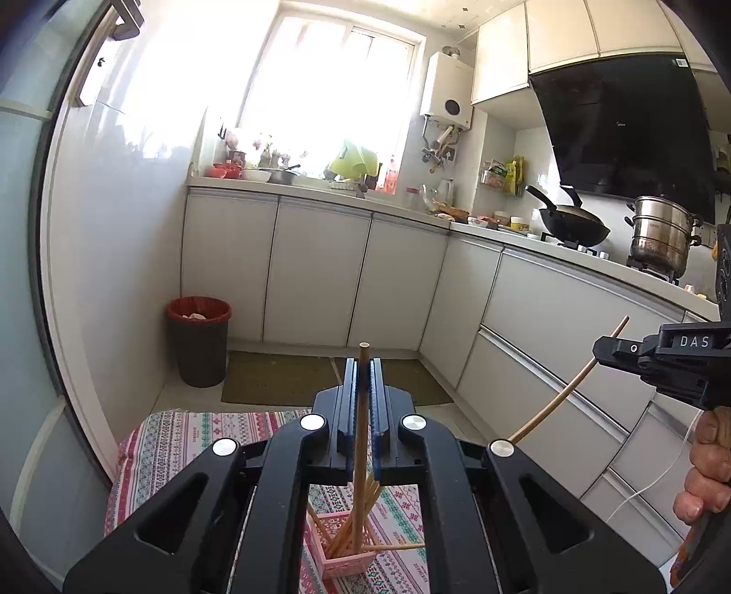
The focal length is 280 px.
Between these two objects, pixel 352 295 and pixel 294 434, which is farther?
pixel 352 295

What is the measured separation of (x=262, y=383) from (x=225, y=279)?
46.3 centimetres

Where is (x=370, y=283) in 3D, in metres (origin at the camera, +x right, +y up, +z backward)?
(0.021, 0.070, -1.290)

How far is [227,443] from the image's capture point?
6.6cm

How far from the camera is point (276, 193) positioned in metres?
1.032

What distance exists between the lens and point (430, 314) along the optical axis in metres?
1.422

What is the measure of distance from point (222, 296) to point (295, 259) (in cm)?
36.5

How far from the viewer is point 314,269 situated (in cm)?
119.5

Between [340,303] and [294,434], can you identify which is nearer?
[294,434]

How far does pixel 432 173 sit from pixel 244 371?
5.370ft

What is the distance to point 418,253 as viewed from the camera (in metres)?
1.307

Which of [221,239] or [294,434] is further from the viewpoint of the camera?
[221,239]

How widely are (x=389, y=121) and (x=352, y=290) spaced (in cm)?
122.3

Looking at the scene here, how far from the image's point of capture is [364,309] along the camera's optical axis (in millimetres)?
1327

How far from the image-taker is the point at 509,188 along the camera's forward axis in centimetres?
145.6

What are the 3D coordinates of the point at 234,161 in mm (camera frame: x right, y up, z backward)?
(-764, 806, -1377)

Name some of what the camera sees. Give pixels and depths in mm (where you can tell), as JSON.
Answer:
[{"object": "red-and-white patterned cloth", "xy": [183, 439], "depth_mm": 424}, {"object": "small pink slatted plastic basket", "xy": [346, 560]}]

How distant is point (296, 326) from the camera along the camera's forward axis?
1263 millimetres
